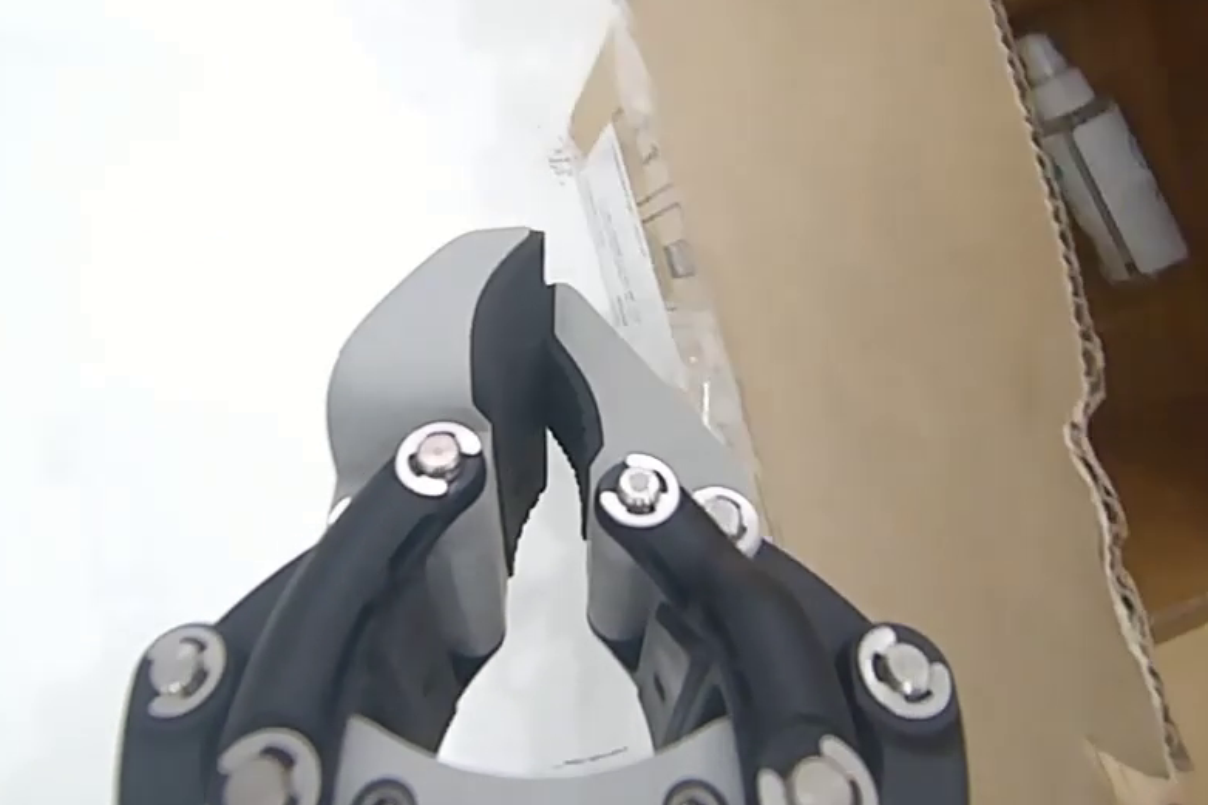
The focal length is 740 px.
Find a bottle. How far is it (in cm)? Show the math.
Position in the image: (1092, 153)
Opposite edges: (1034, 32), (1150, 275)
Size in pixels = √((1150 - 1034)² + (275 - 32)²) = 269 px
Physical size ≈ 13.4 cm
Distance from the camera = focal length × physical size / size in pixels = 740 × 13.4 / 269 = 36.9 cm
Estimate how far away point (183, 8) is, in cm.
34.9
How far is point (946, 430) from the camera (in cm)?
12.1
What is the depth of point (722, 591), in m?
0.08
